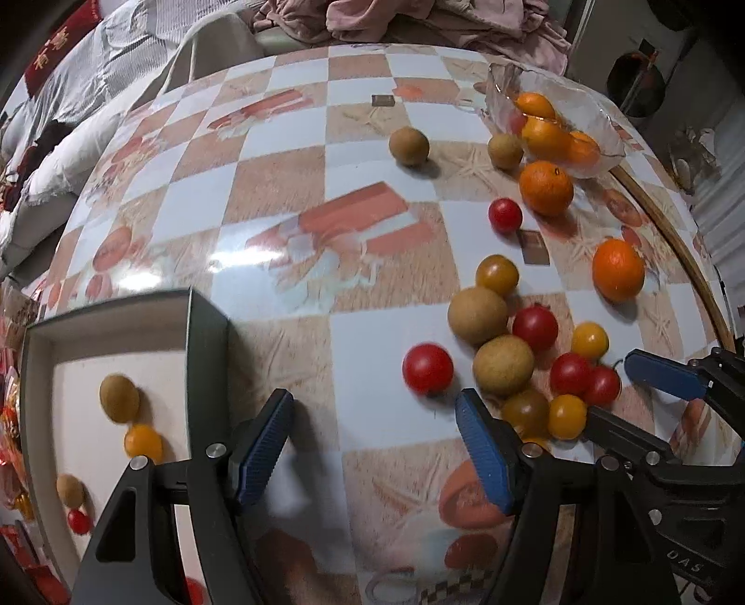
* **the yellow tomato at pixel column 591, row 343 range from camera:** 110 mm.
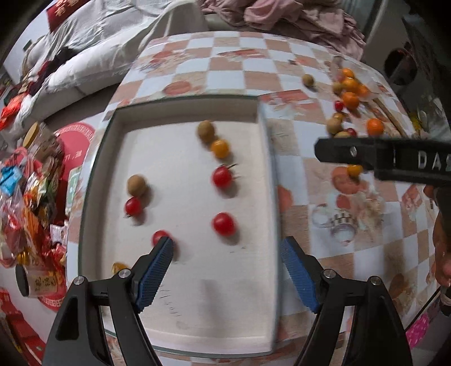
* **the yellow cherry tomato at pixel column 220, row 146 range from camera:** 184 mm.
